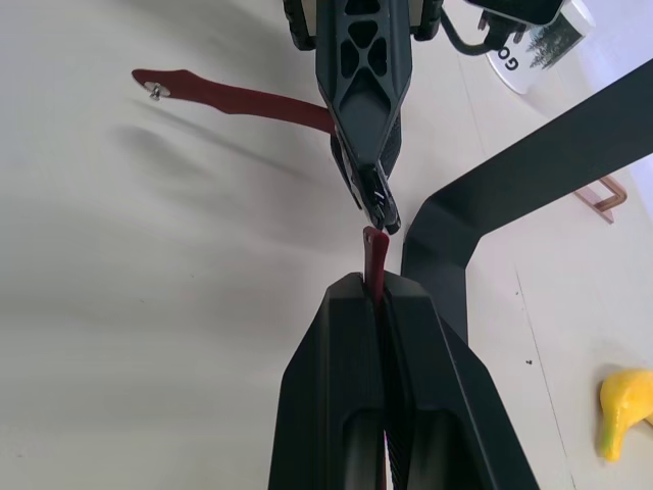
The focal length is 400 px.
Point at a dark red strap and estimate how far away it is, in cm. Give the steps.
Location: (230, 99)
Edge pixels: (230, 113), (237, 87)
Size in pixels = sqrt((237 - 230)^2 + (113 - 87)^2) = 27 px
True size: about 1.1 cm
Distance = focal length * true size / size in pixels = 400 * 1.1 / 27 = 16.3 cm
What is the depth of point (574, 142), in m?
0.186
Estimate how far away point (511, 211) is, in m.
0.235
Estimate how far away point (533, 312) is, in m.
0.289
